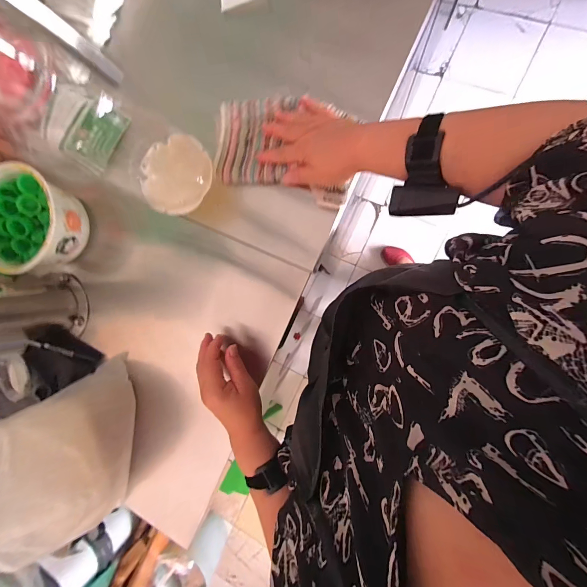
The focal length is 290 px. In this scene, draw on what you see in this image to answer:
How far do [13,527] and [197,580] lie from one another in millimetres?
1684

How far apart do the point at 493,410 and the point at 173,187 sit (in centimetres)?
44.3

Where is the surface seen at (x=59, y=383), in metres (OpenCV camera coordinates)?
(-0.415, 0.159, 0.488)

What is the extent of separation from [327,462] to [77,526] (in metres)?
0.405

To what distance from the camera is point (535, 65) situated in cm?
145.1

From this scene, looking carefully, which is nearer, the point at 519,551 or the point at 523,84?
the point at 519,551

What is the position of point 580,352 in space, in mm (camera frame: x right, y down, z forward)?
(116, 24, 131)

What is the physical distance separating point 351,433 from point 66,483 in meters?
0.410

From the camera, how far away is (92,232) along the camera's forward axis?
54.1 centimetres

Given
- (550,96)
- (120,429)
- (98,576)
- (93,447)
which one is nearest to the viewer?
(93,447)

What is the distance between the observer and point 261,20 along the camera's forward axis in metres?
1.039

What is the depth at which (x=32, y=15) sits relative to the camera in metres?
0.101

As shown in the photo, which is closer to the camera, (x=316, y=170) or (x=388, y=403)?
(x=388, y=403)

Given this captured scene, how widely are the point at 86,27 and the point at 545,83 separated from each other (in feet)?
6.245

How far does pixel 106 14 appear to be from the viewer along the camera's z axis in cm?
48.6

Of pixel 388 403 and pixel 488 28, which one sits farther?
pixel 488 28

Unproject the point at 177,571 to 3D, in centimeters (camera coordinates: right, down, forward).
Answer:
(-61.4, 144.3, 150.0)

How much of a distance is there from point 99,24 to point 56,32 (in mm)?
575

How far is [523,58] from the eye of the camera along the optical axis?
144.8 cm

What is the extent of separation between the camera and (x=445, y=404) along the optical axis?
18.9cm

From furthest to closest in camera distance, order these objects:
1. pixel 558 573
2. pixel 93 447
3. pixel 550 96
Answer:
1. pixel 550 96
2. pixel 93 447
3. pixel 558 573

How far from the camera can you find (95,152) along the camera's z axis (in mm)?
501

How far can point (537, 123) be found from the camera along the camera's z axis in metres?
0.292
